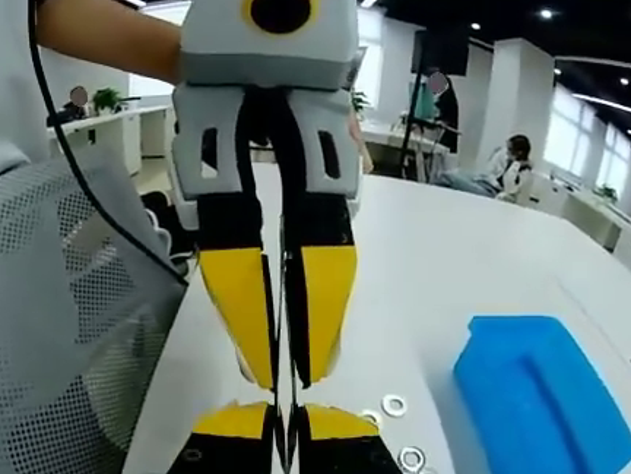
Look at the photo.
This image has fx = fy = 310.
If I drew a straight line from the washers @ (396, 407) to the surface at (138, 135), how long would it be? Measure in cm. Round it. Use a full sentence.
The Euclidean distance from the washers @ (396, 407) to the surface at (138, 135) measures 372 cm.

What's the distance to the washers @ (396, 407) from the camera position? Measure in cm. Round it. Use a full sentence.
Relative to the camera, the washers @ (396, 407) sit at a depth of 19 cm.

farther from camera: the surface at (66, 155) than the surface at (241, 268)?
Yes

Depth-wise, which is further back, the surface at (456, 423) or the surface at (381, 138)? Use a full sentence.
In terms of distance to the camera, between the surface at (456, 423) and the surface at (381, 138) the larger belongs to the surface at (381, 138).

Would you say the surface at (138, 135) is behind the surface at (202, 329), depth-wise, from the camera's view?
Yes

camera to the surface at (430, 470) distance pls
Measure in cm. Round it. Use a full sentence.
From the lens, the surface at (430, 470) is about 15 cm away.

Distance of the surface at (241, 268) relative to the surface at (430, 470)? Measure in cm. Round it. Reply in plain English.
Straight-line distance, the surface at (430, 470) to the surface at (241, 268): 18 cm.

